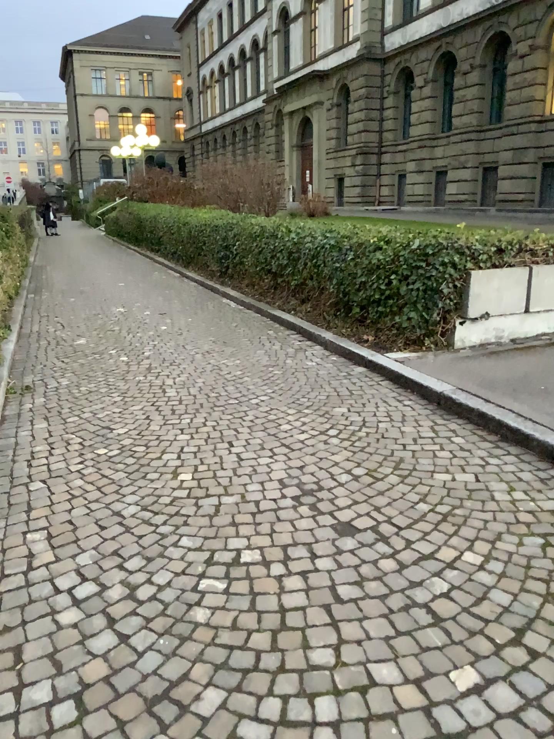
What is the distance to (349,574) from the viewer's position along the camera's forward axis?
245 cm

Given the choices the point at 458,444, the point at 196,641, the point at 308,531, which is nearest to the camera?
the point at 196,641

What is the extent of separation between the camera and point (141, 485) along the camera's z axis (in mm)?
3250

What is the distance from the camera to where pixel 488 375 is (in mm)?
4621

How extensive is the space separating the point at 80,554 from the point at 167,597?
53cm

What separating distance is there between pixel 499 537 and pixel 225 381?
2770mm

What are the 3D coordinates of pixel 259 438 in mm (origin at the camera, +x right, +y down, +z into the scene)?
(-102, 488, 3846)

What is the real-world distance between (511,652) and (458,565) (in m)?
0.49

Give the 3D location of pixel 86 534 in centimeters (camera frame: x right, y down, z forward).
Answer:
(-87, 79, 279)

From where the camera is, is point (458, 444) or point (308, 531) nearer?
point (308, 531)

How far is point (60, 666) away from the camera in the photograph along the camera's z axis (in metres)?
2.01

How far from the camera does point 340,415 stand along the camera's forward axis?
13.9 feet

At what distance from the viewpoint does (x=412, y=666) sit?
6.42ft

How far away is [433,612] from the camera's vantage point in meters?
2.21

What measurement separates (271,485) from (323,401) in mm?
1399

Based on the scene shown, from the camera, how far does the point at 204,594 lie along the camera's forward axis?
7.68ft

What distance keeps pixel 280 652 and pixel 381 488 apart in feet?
4.30

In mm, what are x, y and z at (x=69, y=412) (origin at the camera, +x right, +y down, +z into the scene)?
(-1487, 370, 4391)

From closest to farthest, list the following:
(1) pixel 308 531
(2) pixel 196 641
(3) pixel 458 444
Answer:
(2) pixel 196 641 → (1) pixel 308 531 → (3) pixel 458 444

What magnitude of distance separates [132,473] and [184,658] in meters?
1.50

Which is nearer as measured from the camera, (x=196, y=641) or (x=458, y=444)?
(x=196, y=641)

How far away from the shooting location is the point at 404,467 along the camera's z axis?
341 cm
